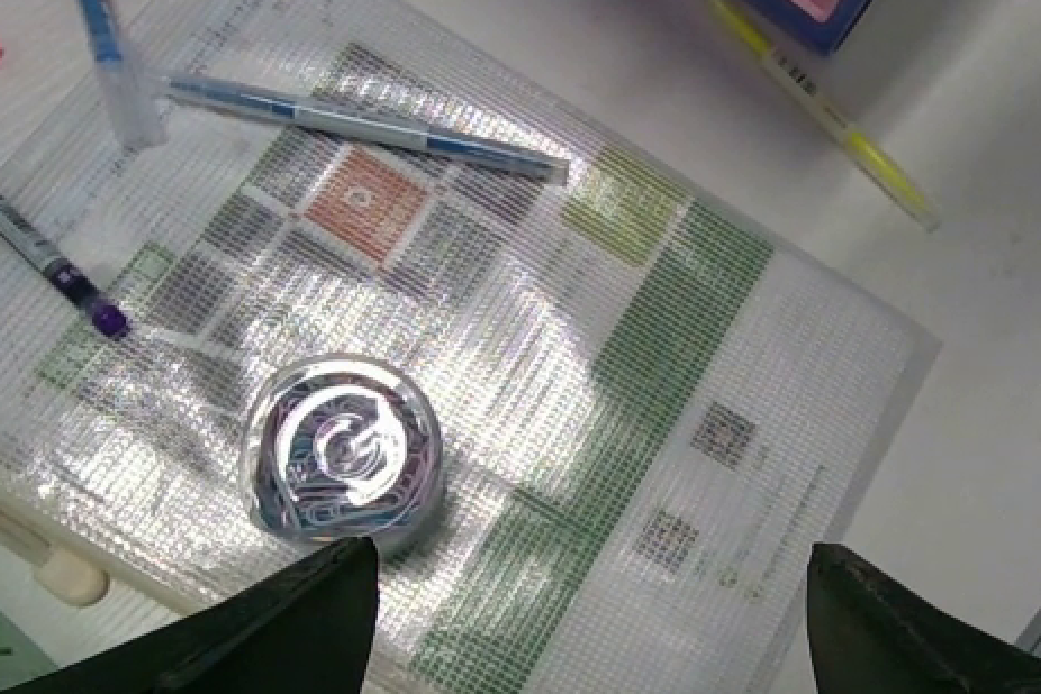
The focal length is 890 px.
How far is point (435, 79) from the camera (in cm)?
34.2
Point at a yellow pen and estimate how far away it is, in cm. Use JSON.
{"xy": [779, 64], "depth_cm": 37.0}
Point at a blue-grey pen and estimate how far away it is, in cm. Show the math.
Position in the image: (219, 95)
Opposite edges: (162, 81), (566, 169)
Size in pixels = √((566 - 162)² + (169 - 81)²) = 413 px
Physical size ≈ 15.1 cm
Distance from the camera = focal length · physical size / size in pixels = 890 · 15.1 / 413 = 32.5 cm
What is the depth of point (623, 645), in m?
0.313
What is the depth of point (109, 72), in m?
0.317
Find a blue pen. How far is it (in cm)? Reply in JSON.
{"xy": [120, 68], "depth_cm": 31.8}
